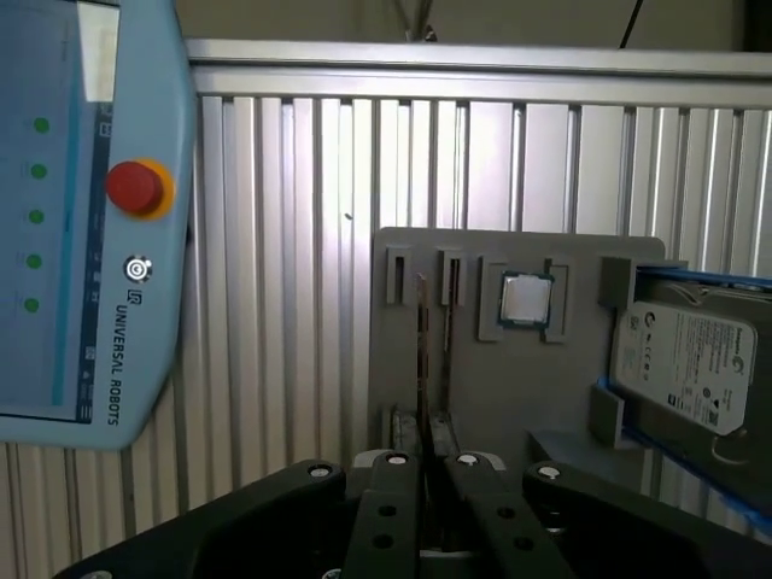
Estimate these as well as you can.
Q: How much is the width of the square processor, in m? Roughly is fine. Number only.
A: 0.03
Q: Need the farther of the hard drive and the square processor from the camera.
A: square processor
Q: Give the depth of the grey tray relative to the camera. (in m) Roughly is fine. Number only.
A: 0.34
